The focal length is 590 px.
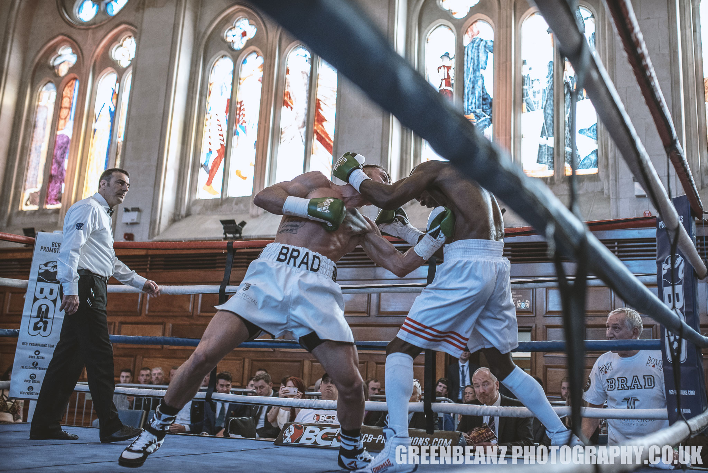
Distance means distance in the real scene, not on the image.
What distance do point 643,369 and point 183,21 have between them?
29.5 ft

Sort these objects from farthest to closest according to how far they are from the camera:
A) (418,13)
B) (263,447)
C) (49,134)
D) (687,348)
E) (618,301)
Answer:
(49,134), (418,13), (618,301), (263,447), (687,348)

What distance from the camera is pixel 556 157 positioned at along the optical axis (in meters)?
7.71

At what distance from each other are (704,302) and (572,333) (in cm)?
646

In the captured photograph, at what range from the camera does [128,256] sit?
28.3 ft

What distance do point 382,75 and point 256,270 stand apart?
1.77 meters

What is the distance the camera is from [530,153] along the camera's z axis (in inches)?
312

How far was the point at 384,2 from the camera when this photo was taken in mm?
8648

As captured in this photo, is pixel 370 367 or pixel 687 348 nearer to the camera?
pixel 687 348

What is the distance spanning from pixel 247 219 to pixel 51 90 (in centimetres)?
493

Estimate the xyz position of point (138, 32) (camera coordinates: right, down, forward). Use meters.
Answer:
(-3.64, -3.44, 9.91)

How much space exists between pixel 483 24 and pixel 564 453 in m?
8.36

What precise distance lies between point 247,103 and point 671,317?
8.93m

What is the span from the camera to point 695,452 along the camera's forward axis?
90.1 inches

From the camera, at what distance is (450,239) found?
2252mm

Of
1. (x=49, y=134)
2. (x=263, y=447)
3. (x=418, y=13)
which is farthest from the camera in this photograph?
(x=49, y=134)

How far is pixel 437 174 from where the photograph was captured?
7.06ft

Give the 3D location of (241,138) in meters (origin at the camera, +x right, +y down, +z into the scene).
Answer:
(-1.83, -1.59, 9.55)

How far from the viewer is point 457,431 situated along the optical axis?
2430mm

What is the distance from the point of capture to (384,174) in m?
2.51

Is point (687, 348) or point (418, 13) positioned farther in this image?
point (418, 13)

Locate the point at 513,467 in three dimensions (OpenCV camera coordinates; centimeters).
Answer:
(15, 21, 54)

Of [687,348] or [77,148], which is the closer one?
[687,348]
